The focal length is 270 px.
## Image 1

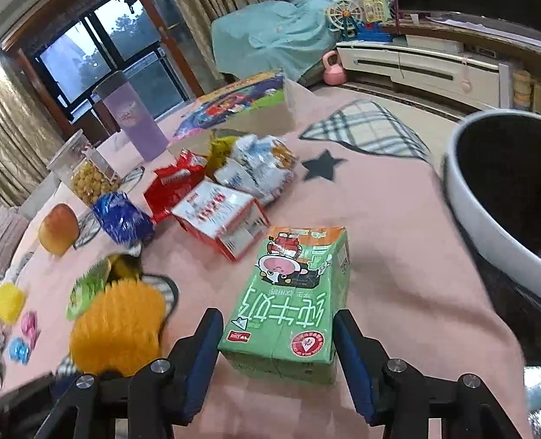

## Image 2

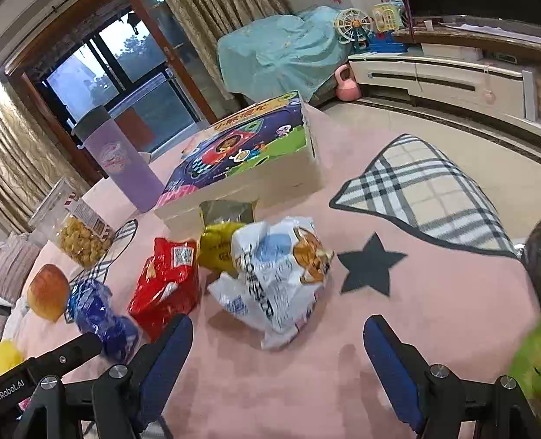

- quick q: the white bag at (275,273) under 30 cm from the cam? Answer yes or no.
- Yes
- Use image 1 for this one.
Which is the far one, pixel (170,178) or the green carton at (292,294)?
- Pixel (170,178)
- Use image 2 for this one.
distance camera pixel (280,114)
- 29.6 cm
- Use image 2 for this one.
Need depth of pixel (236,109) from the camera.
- 235.0 cm
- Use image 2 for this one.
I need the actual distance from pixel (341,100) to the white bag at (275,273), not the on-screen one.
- 182.0 cm
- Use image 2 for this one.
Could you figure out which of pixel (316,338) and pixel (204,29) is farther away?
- Pixel (204,29)
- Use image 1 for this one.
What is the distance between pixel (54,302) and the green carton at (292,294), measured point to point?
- 38.6 cm
